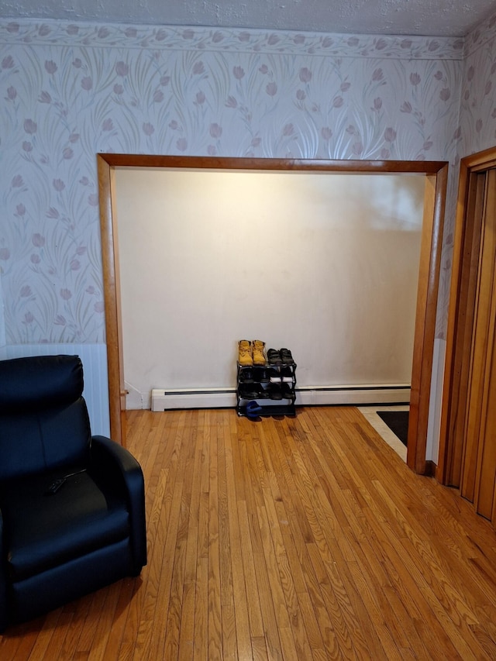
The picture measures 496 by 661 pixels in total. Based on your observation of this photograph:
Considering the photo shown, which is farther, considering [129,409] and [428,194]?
[129,409]

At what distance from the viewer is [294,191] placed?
398 cm

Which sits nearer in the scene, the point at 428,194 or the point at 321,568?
the point at 321,568

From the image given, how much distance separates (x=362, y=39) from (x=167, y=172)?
185cm

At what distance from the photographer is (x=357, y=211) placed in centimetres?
408

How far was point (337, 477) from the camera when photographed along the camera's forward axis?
302cm

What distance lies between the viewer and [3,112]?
8.18ft

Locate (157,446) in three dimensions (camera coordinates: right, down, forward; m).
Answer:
(-0.66, 0.86, 3.43)

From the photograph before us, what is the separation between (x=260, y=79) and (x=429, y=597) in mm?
2714

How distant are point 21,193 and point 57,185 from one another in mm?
202

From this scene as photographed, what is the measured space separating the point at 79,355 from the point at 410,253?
117 inches

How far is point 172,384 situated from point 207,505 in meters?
1.64

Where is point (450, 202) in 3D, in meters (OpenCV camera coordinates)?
(1.21, -0.76, 2.77)

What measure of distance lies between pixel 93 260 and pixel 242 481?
1.63 meters

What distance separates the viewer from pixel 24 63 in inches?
97.1

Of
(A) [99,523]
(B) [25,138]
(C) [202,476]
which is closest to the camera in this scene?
(A) [99,523]

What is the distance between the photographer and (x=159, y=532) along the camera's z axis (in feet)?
7.99

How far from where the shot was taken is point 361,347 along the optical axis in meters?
4.27

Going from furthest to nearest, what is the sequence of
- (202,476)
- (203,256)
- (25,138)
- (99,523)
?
(203,256)
(202,476)
(25,138)
(99,523)

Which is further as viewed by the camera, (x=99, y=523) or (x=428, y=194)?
(x=428, y=194)

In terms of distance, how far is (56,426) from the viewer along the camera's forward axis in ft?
7.55

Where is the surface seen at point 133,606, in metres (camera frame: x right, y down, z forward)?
(-0.48, 1.15, 1.95)

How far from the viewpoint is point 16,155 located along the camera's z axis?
2533mm
